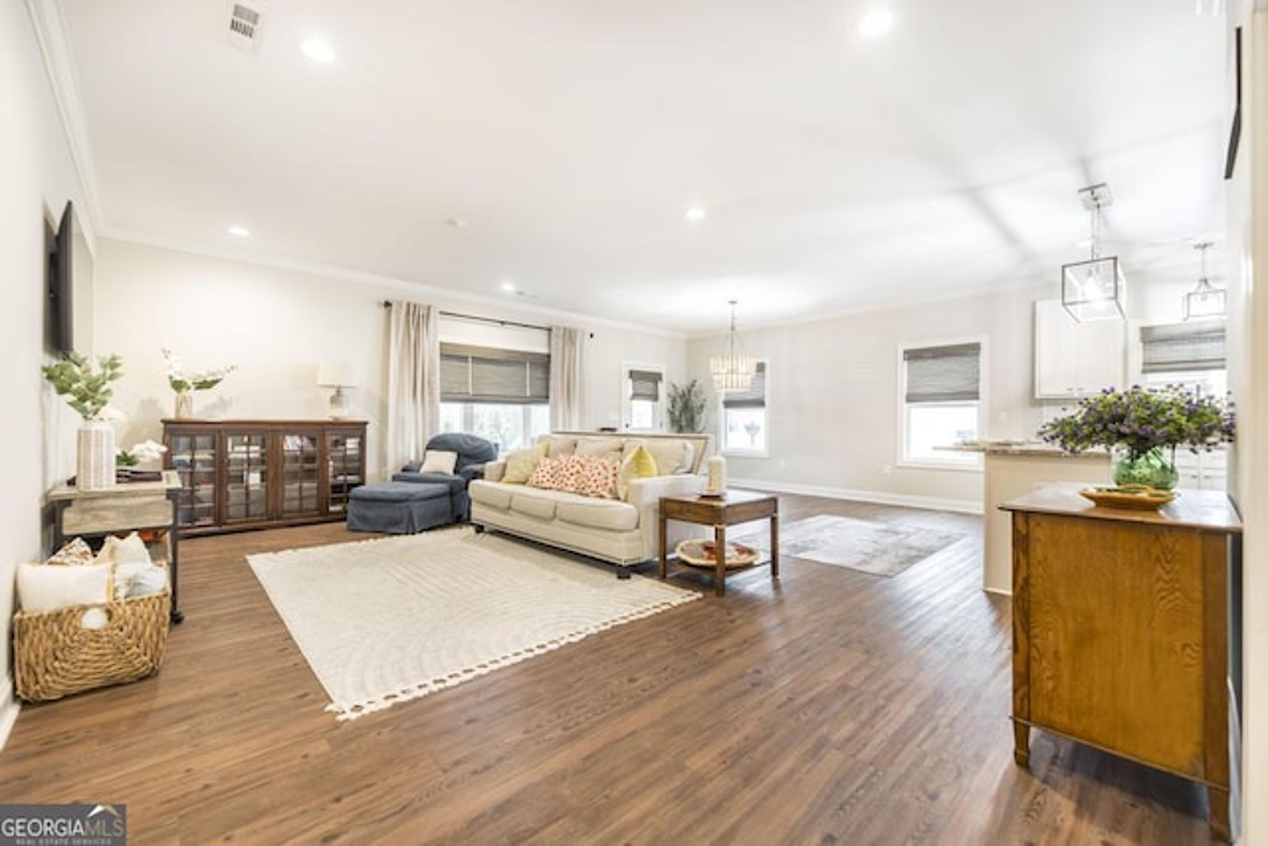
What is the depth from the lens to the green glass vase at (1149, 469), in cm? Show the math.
Opposite edges: (1113, 467), (1178, 473)
Real span parallel to the image plane ~ 21.0 cm
Span in the image = sqrt((1178 - 1113)**2 + (473 - 467)**2) = 65 px
Focal length ~ 560 px
Distance from the camera = focal length * real span / span in the image = 560 * 21.0 / 65 = 180.9 cm
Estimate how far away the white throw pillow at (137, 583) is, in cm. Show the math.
Opposite edges: (114, 583), (167, 575)
Real span parallel to the image plane ~ 22.8 cm
Span in the image = sqrt((167 - 114)**2 + (583 - 575)**2) = 54 px
Distance from the camera = focal length * real span / span in the image = 560 * 22.8 / 54 = 236.4 cm
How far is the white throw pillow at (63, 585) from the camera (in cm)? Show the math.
Opposite edges: (15, 588), (111, 588)
Real span parallel to the image plane ~ 36.1 cm
Span in the image = 111 - 15 = 96 px
Distance from the camera = focal length * real span / span in the image = 560 * 36.1 / 96 = 210.6 cm
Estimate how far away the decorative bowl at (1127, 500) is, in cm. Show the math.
Opposite edges: (1079, 493), (1174, 499)
Real span parallel to the image plane ~ 28.9 cm
Span in the image = sqrt((1174 - 1079)**2 + (499 - 493)**2) = 95 px
Distance from the camera = focal length * real span / span in the image = 560 * 28.9 / 95 = 170.4 cm
